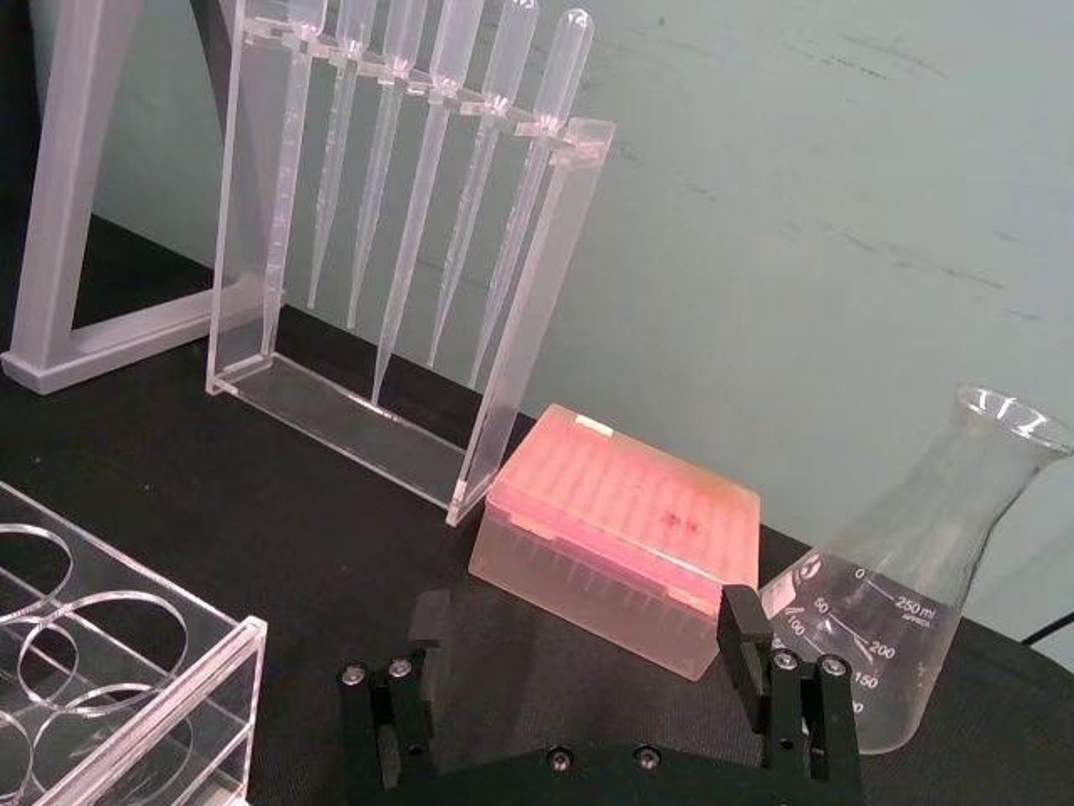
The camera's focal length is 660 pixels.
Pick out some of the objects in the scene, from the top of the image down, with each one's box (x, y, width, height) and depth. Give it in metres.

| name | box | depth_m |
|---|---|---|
| plastic transfer pipette | [371, 0, 112, 405] | 0.250 |
| plastic transfer pipette | [428, 0, 111, 366] | 0.255 |
| plastic transfer pipette | [347, 0, 81, 329] | 0.261 |
| plastic transfer pipette | [307, 0, 69, 307] | 0.305 |
| clear acrylic pipette stand | [206, 0, 408, 524] | 0.310 |
| clear acrylic tube rack | [206, 0, 408, 524] | 0.798 |
| white plastic frame | [0, 0, 232, 395] | 0.304 |
| plastic transfer pipette | [470, 8, 124, 378] | 0.235 |
| glass Erlenmeyer flask | [762, 386, 312, 368] | 0.261 |
| pink pipette tip box | [470, 405, 290, 275] | 0.270 |

